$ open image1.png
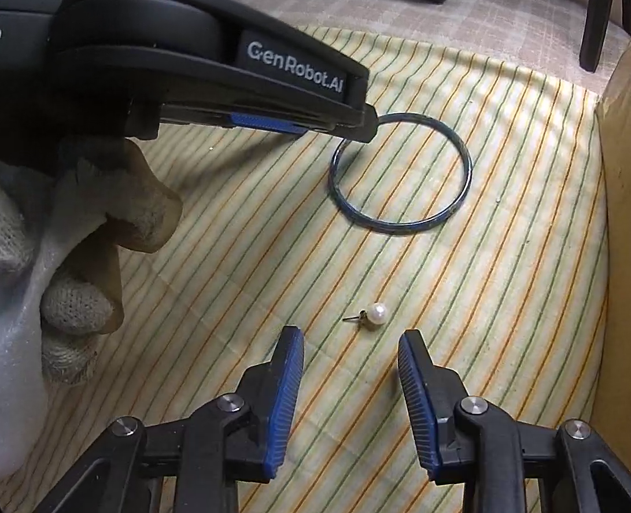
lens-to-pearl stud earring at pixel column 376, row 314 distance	13.8 cm
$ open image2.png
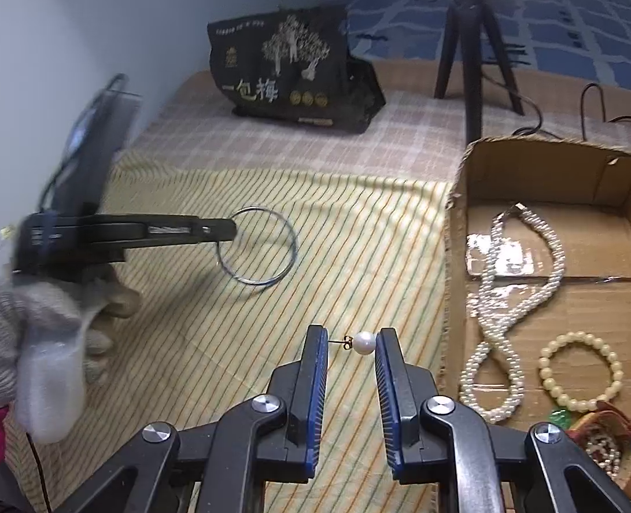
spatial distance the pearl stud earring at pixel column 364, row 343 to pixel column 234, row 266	19.8 cm
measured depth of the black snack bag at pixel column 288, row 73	37.5 cm
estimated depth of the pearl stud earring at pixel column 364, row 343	15.1 cm
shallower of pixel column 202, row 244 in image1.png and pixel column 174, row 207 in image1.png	Pixel column 174, row 207 in image1.png
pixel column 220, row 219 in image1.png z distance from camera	17.8 cm
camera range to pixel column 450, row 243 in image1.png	14.6 cm
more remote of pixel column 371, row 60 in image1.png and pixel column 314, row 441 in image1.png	Pixel column 371, row 60 in image1.png
